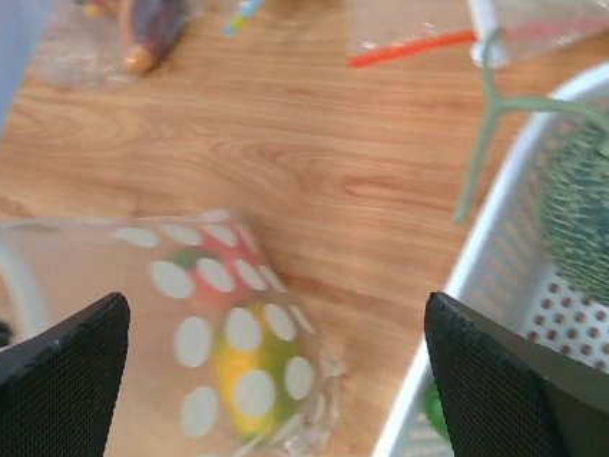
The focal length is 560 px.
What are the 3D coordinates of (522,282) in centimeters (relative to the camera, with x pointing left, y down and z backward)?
(-14.5, 3.6, -37.4)

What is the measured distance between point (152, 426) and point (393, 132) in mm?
302

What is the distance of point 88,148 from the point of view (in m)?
0.65

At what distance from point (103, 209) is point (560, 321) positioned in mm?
469

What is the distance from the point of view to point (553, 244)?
11.26 inches

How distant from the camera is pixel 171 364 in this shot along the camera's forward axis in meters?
0.31

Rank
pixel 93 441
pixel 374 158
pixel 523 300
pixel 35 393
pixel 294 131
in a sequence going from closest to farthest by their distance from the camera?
pixel 35 393, pixel 93 441, pixel 523 300, pixel 374 158, pixel 294 131

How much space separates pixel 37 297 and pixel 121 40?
46.3 cm

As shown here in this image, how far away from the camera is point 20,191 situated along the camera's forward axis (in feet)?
2.28

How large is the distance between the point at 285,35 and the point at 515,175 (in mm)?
316

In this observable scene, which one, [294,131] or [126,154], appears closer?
[294,131]

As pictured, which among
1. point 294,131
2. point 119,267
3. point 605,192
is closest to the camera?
point 605,192

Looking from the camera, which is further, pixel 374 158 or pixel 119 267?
pixel 374 158

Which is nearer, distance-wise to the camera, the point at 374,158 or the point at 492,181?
the point at 492,181

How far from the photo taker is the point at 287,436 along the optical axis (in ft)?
1.30

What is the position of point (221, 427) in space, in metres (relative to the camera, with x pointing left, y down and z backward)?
(0.050, 0.119, -0.330)

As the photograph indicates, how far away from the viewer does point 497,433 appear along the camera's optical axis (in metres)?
0.10

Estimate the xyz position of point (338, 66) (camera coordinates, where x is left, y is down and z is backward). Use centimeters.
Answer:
(-3.2, -15.1, -51.8)

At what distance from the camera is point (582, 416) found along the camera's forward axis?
0.07 metres

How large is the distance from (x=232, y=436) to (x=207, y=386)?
0.04 metres

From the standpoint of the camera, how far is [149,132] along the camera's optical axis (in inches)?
24.10

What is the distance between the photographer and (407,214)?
1.466 ft

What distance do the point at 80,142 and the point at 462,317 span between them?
2.082 feet
